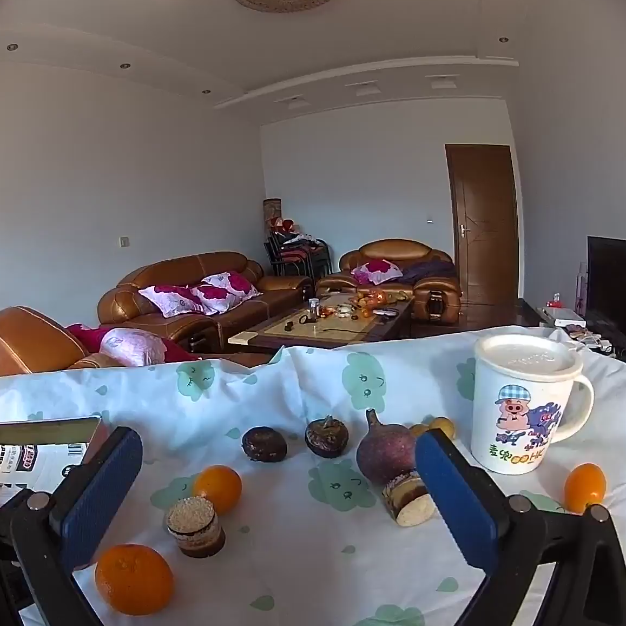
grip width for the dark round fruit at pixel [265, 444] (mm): 39
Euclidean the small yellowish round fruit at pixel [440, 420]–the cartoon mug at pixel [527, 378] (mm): 105
